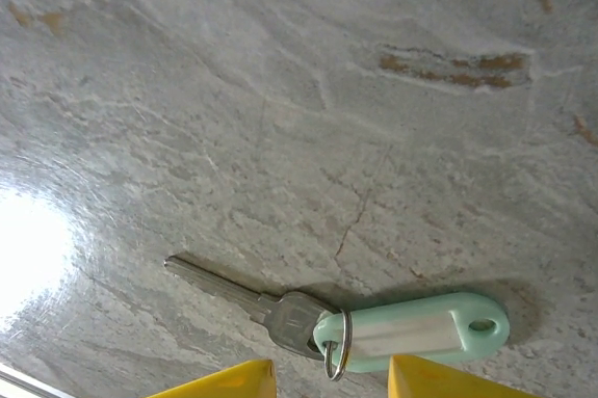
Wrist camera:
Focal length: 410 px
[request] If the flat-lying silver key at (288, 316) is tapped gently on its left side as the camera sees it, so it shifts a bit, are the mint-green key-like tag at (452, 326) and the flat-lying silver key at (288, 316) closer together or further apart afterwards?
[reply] closer together
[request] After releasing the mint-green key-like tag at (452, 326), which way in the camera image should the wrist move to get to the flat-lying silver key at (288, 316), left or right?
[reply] left
